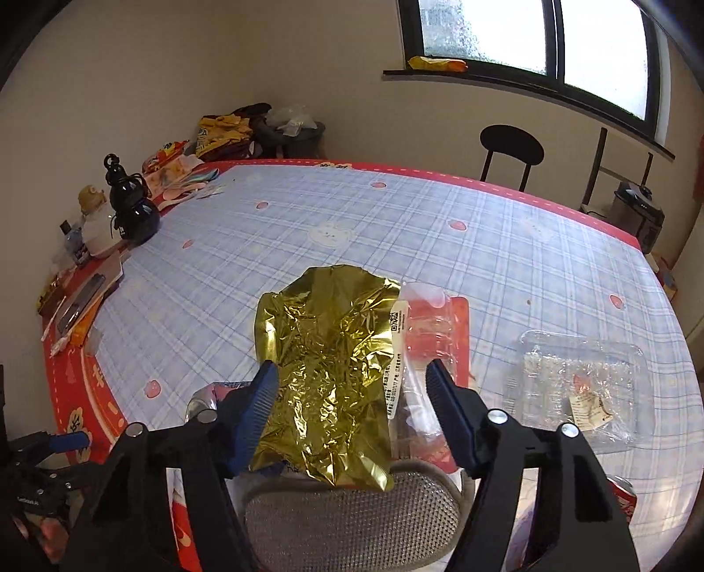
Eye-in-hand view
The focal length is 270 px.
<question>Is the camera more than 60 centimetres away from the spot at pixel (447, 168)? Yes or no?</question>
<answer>yes</answer>
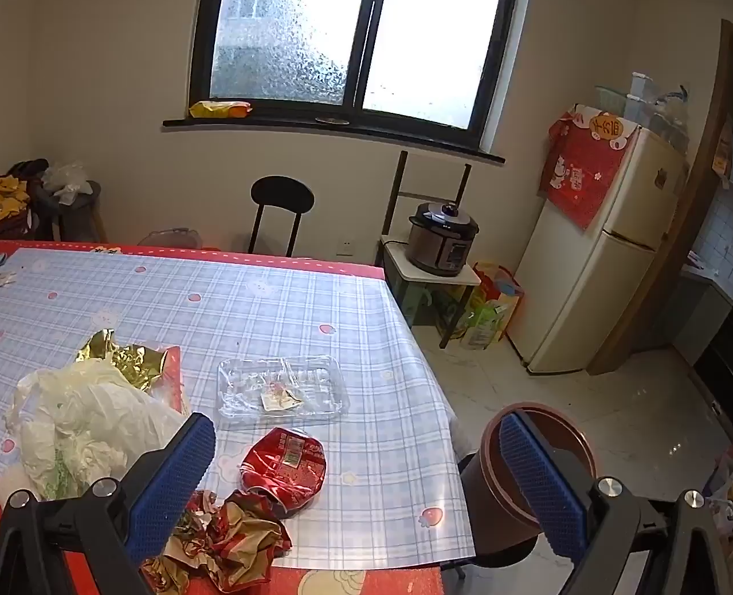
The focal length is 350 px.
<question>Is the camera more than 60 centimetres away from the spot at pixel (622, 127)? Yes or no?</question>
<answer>yes</answer>
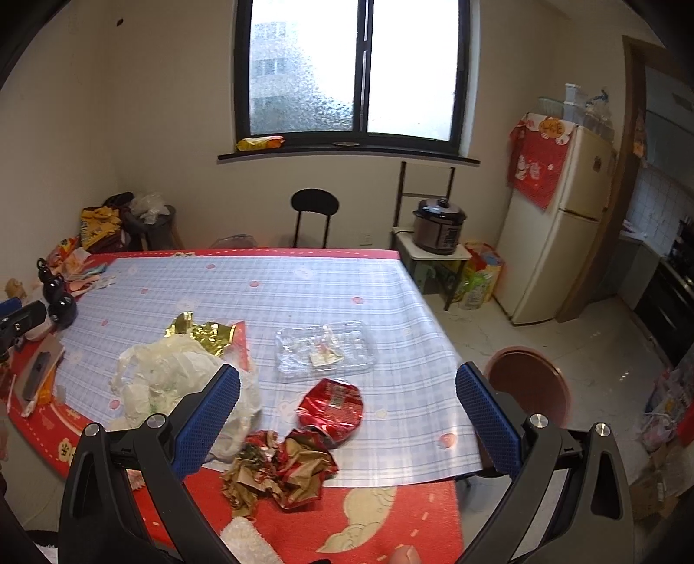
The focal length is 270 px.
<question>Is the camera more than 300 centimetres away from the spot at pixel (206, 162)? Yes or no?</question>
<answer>no</answer>
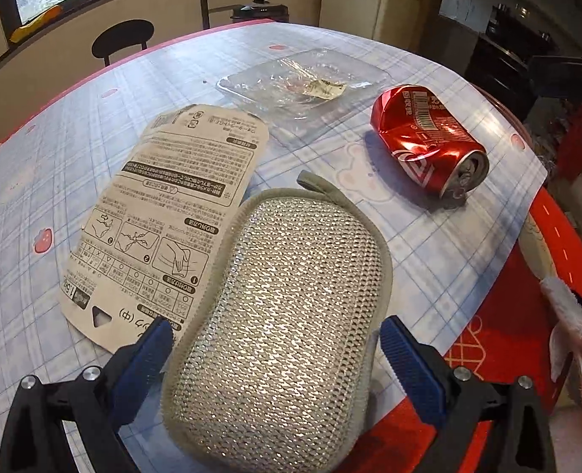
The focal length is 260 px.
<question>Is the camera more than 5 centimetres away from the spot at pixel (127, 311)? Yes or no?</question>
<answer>yes</answer>
